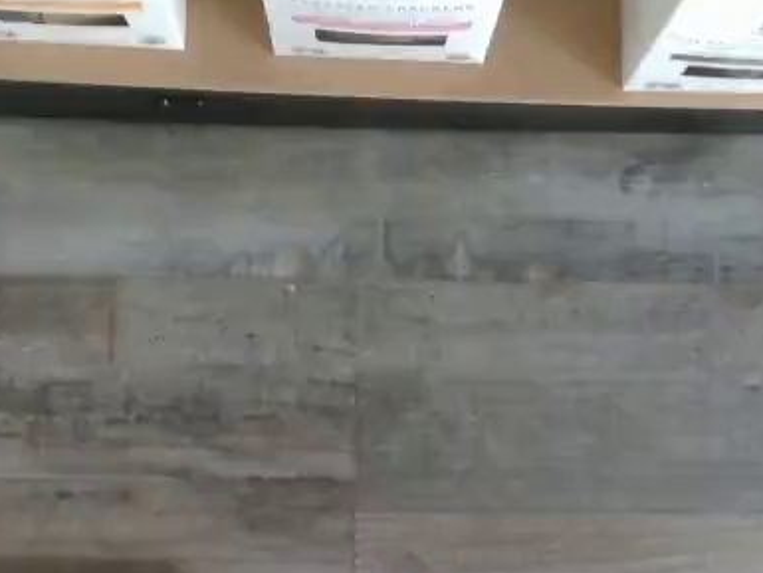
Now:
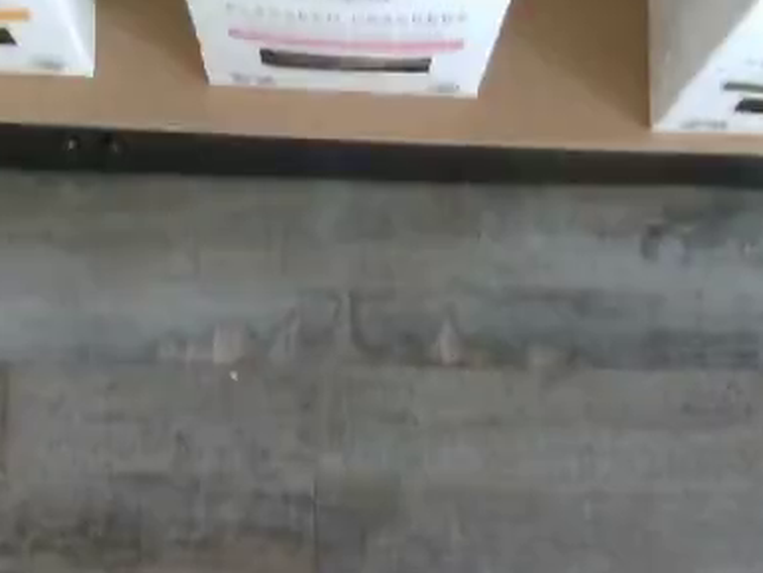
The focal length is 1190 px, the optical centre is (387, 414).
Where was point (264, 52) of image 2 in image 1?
[318, 31]
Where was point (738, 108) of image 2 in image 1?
[685, 73]
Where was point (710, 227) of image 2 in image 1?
[675, 166]
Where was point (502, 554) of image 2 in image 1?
[504, 428]
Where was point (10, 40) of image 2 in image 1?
[125, 23]
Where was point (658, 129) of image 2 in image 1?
[628, 89]
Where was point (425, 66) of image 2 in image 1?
[442, 41]
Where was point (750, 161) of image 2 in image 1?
[703, 113]
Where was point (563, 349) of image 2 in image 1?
[554, 266]
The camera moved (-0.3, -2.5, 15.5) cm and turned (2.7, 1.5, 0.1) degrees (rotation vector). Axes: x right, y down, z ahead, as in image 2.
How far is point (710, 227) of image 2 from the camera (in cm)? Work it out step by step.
Same point in image 1: (675, 166)
Lens distortion: small
Without the rotation = (675, 166) rotated by (-2.7, -1.5, -0.1) degrees = (640, 225)
Disparity in x = 640 - 710 = -70 px
Pixels from centre = 640 - 387 = 253 px
Depth = (focal length · move right - pixels from centre · move ahead) / disparity = (1190 · (-0.3) - 253 · 15.5) / (-70) = (-357 - 3921.5) / (-70) = -4278.5 / (-70) = 61.1 cm
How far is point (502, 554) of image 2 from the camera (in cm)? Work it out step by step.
Same point in image 1: (504, 428)
Lens distortion: small
Without the rotation = (504, 428) rotated by (-2.7, -1.5, -0.1) degrees = (473, 484)
Disparity in y = 484 - 554 = -70 px
Pixels from centre = 484 - 414 = 70 px
Depth = (focal length · move down - pixels from centre · move ahead) / disparity = (1190 · (-2.5) - 70 · 15.5) / (-70) = (-2975 - 1085) / (-70) = -4060 / (-70) = 58.0 cm
